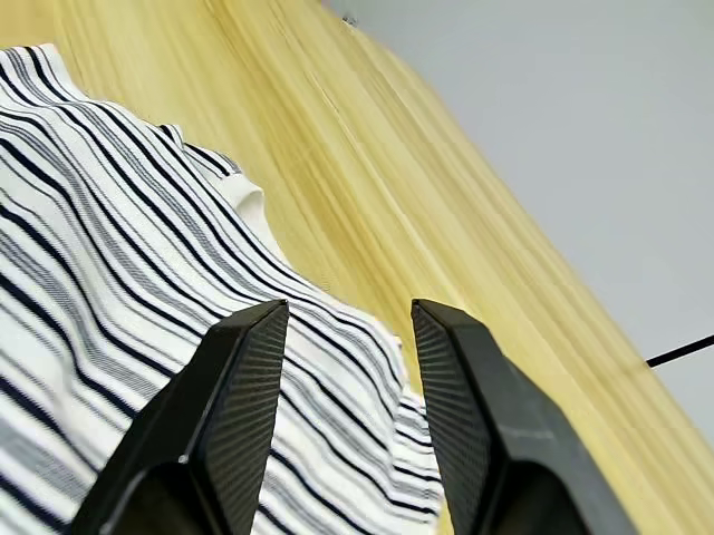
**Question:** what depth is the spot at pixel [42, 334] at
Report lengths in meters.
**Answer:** ~0.120 m

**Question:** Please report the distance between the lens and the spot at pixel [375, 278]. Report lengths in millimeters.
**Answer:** ~270 mm

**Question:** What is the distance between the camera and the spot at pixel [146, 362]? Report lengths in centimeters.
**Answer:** ~13.6 cm

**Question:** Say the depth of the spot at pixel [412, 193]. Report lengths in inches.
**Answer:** ~16.5 in

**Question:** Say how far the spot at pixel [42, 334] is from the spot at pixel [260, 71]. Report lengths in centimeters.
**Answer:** ~33.3 cm

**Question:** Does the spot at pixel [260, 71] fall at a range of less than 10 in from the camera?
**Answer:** no

